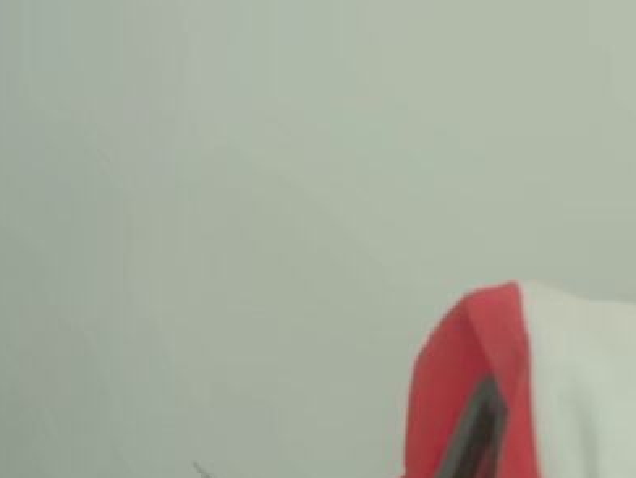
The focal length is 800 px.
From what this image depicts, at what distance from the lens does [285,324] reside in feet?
2.37

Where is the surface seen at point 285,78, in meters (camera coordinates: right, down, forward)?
(-0.022, -0.119, 0.655)

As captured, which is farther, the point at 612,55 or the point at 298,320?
the point at 298,320

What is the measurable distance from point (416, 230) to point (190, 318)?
235 millimetres

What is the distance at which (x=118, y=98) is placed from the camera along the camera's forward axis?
0.72 m

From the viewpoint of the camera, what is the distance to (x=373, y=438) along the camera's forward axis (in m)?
0.72

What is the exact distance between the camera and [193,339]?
0.76 m

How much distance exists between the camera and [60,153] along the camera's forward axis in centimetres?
75.9

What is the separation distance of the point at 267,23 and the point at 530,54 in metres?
0.20

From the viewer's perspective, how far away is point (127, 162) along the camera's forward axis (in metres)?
0.74

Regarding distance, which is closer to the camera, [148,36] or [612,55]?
[612,55]

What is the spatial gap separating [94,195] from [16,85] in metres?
0.11

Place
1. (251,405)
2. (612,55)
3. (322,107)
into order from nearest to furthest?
1. (612,55)
2. (322,107)
3. (251,405)

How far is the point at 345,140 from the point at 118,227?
9.11 inches

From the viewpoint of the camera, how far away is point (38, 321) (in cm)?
82.6

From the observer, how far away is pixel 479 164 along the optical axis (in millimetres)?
612

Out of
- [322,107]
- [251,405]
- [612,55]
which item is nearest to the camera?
[612,55]

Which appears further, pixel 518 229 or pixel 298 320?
pixel 298 320

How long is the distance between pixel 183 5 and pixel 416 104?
0.19 meters

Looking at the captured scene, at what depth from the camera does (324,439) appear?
745 millimetres

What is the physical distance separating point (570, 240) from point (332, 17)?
0.786 ft

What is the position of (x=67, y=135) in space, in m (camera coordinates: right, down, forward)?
(-0.206, -0.083, 0.749)

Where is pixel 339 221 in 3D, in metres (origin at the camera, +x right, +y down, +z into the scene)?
(0.018, -0.013, 0.673)
